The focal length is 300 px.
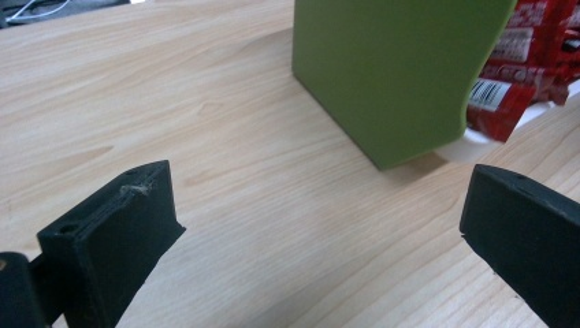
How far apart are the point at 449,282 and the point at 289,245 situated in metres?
0.089

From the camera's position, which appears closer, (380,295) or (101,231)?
(101,231)

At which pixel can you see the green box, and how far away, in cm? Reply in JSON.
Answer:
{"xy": [390, 67], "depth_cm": 15.3}

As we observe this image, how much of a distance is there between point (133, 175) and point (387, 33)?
0.131 meters

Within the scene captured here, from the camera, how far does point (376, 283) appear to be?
6.23 inches

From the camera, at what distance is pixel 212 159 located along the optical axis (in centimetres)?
20.2

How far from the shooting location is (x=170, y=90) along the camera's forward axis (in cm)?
23.9

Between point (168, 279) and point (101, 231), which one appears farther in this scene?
point (168, 279)

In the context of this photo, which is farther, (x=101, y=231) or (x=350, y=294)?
(x=350, y=294)

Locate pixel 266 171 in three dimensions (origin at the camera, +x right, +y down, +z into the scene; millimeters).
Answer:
(-16, 5, 198)

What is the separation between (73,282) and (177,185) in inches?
5.30

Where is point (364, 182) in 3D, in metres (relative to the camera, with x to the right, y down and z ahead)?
(0.049, 0.012, 0.195)

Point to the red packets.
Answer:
[520, 62]

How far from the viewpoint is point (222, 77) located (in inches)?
9.89

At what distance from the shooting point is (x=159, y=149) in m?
0.205

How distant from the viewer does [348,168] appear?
201 millimetres

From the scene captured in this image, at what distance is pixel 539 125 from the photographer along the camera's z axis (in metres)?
0.233

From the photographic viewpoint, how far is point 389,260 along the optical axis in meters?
0.166

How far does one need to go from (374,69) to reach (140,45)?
22.2cm
